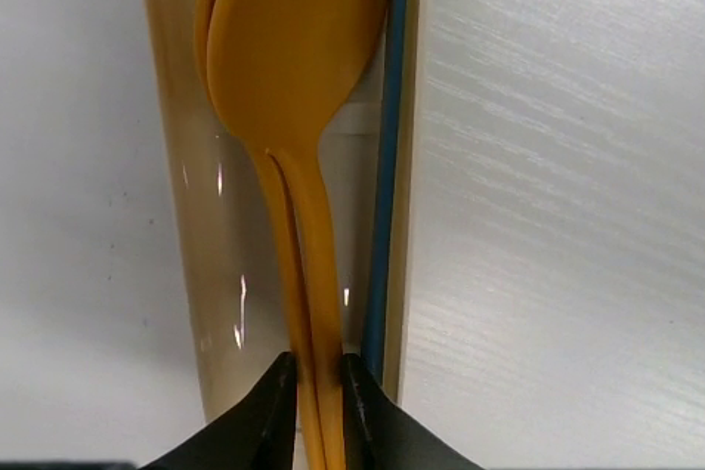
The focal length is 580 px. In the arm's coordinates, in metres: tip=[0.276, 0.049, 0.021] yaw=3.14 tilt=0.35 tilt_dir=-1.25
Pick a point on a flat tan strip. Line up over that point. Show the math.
Flat tan strip: pixel (185, 243)
Where the gripper would land: (316, 369)
Offset right in the image ~ -0.034 m
Offset up in the image ~ 0.030 m
Image right, in the arm's axes = (cos(yaw), sin(yaw)) = (cos(3.14), sin(3.14)) = (-1.000, 0.002)
Image up, in the arm's axes = (-sin(yaw), cos(yaw)) = (-0.002, -1.000)
Move = offset right * image right + offset up * image up = -0.034 * (-1.000, 0.002) + 0.030 * (-0.002, -1.000) = (0.034, -0.030) m
Goal = tip + move = (0.276, 0.049) + (0.034, -0.030) = (0.310, 0.019) m
Length of the move = sqrt(0.034**2 + (-0.030)**2) = 0.045 m
Lined up to begin with (within 0.02 m)? 0.045 >= 0.02, so no
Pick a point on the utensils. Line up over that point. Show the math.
Utensils: pixel (296, 36)
Where the gripper would land: (316, 369)
Offset right in the image ~ -0.003 m
Offset up in the image ~ 0.079 m
Image right, in the arm's axes = (cos(yaw), sin(yaw)) = (cos(3.14), sin(3.14)) = (-1.000, 0.002)
Image up, in the arm's axes = (-sin(yaw), cos(yaw)) = (-0.002, -1.000)
Move = offset right * image right + offset up * image up = -0.003 * (-1.000, 0.002) + 0.079 * (-0.002, -1.000) = (0.003, -0.079) m
Goal = tip + move = (0.276, 0.049) + (0.003, -0.079) = (0.279, -0.030) m
Length of the move = sqrt(0.003**2 + (-0.079)**2) = 0.079 m
Lined up to begin with (within 0.02 m)? 0.079 >= 0.02, so no
